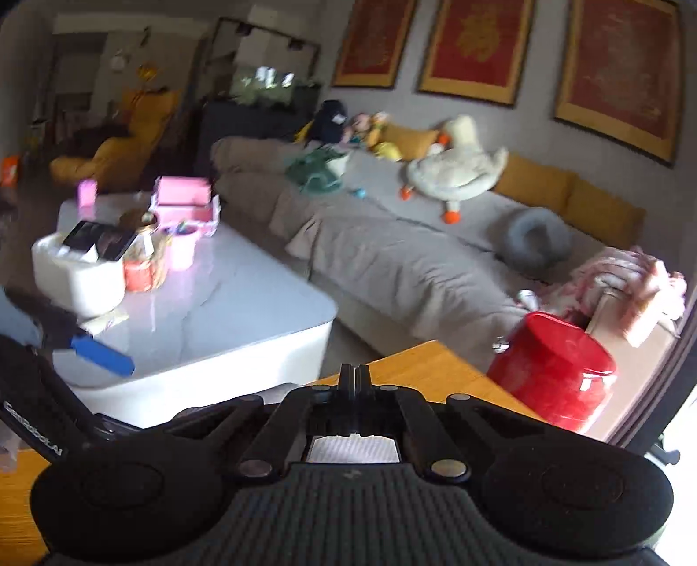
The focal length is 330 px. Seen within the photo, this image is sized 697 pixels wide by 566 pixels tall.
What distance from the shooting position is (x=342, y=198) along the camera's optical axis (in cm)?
175.5

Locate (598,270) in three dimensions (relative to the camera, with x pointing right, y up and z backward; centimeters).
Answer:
(67.6, 4.3, -70.3)

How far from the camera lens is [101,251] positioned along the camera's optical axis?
467mm

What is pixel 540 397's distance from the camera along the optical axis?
0.485 meters

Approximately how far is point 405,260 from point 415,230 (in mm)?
365

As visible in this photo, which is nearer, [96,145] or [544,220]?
[544,220]

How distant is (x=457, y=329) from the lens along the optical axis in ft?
3.103

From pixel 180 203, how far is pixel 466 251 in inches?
43.74

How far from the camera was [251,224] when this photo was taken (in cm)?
178.2

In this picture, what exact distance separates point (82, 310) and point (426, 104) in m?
2.095

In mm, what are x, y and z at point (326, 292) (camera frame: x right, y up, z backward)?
(-93, -40, -1415)

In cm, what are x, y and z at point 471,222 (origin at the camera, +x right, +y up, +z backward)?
(59.7, 29.8, -150.2)

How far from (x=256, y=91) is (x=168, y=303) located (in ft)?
8.290

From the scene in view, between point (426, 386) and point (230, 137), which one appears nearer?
point (426, 386)

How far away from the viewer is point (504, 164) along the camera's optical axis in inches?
58.47

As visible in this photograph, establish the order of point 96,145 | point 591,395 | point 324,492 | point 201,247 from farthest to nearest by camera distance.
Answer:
1. point 96,145
2. point 201,247
3. point 591,395
4. point 324,492

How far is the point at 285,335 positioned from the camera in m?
0.610

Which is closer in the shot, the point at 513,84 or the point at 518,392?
the point at 518,392

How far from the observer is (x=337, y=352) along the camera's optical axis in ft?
4.092

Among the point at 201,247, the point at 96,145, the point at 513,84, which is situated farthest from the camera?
the point at 96,145

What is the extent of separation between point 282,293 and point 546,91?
67.03 inches

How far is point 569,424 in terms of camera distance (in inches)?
18.39

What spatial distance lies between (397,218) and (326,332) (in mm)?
1101
